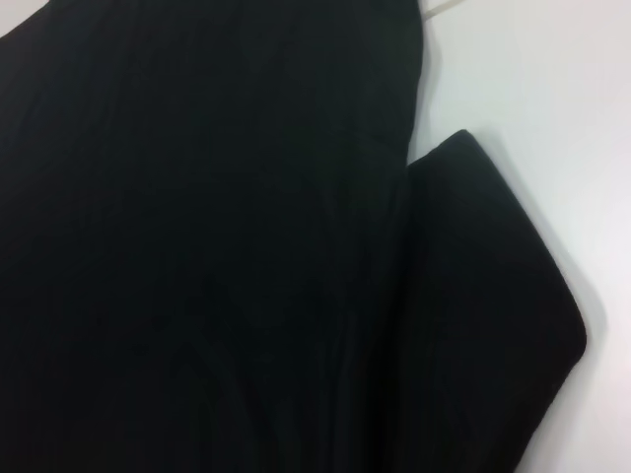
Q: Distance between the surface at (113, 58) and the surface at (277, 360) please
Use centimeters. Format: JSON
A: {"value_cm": 34.7}
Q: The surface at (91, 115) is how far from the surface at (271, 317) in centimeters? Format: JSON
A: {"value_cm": 28.9}
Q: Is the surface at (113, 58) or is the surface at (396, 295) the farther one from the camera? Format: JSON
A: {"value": "surface at (113, 58)"}
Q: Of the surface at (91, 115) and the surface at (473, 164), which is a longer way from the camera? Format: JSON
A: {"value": "surface at (91, 115)"}
